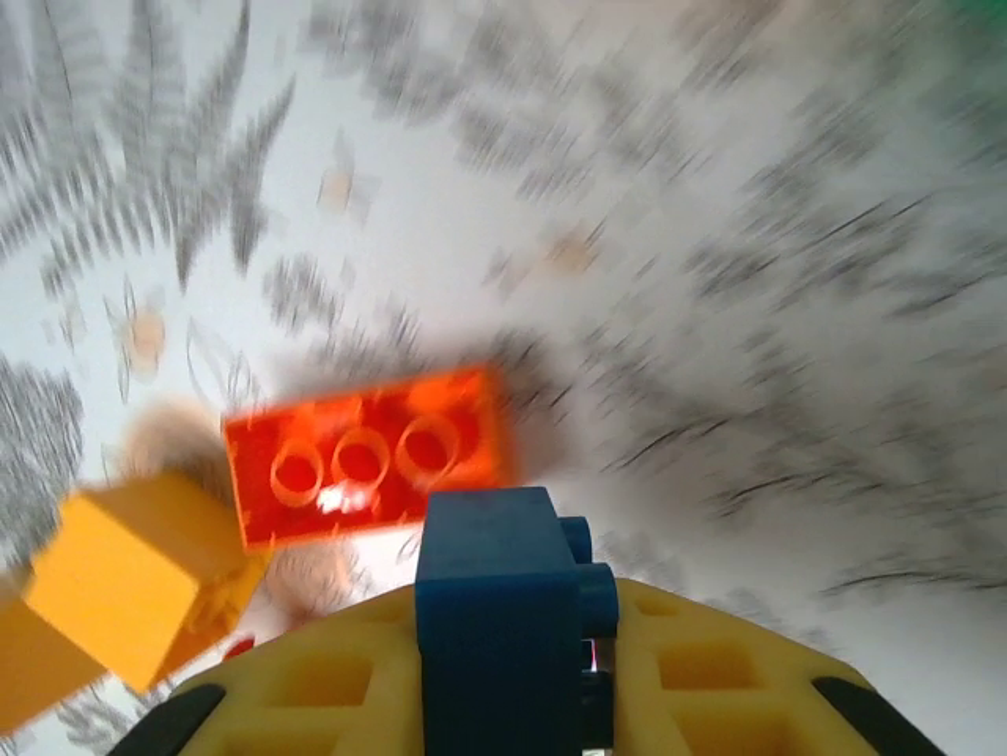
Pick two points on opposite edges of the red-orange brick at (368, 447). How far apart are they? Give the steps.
Physical size ≈ 3.1 cm
Opposite edges: (357, 393), (385, 528)
Size in pixels = sqrt((385 - 357)^2 + (528 - 393)^2) = 138 px
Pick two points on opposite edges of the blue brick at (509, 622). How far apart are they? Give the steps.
Physical size ≈ 2.4 cm
Opposite edges: (416, 622), (616, 622)
Size in pixels = 616 - 416 = 200 px
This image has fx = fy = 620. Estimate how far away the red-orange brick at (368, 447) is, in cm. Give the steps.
Distance = focal length * physical size / size in pixels = 620 * 3.1 / 138 = 13.9 cm
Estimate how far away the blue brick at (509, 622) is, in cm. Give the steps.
Distance = focal length * physical size / size in pixels = 620 * 2.4 / 200 = 7.4 cm
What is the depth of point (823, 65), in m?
0.136
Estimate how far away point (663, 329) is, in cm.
14.4
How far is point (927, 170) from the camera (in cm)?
13.2
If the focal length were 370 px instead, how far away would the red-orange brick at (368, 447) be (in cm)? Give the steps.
Distance = focal length * physical size / size in pixels = 370 * 3.1 / 138 = 8.3 cm
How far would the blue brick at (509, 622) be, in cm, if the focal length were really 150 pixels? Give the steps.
Distance = focal length * physical size / size in pixels = 150 * 2.4 / 200 = 1.8 cm
